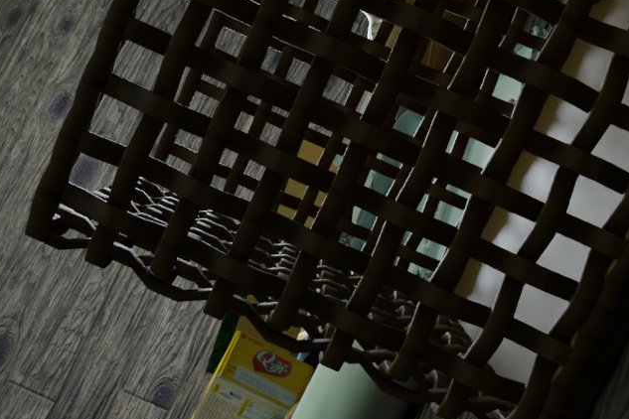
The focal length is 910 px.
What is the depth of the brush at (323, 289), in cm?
131.3
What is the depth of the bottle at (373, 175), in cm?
100.6
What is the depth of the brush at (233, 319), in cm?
99.1
